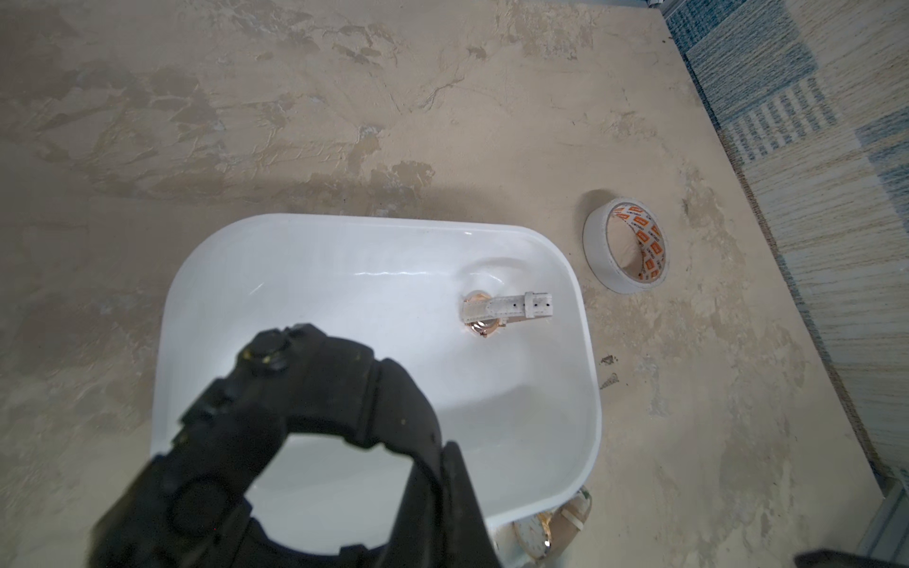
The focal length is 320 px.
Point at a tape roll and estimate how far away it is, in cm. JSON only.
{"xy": [623, 209], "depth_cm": 33.5}
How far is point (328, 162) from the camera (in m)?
0.250
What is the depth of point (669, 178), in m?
0.397
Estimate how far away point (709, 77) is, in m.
0.476
